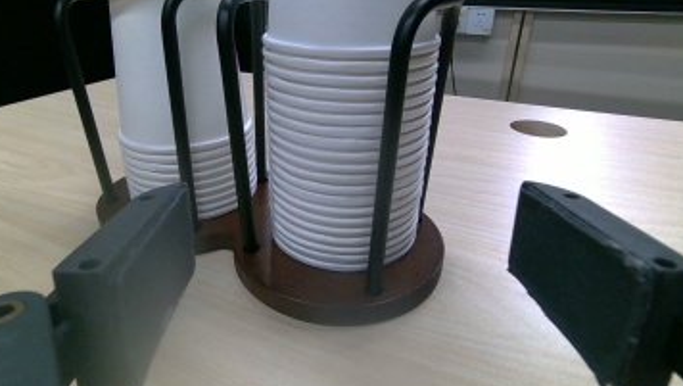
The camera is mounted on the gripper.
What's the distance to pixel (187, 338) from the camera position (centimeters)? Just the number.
16.9

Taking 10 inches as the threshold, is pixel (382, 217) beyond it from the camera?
no

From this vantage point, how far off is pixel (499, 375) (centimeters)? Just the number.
16.2

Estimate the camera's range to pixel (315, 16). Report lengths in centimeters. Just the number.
14.5

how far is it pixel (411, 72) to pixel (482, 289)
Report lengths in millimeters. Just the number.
110

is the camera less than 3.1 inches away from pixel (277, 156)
no

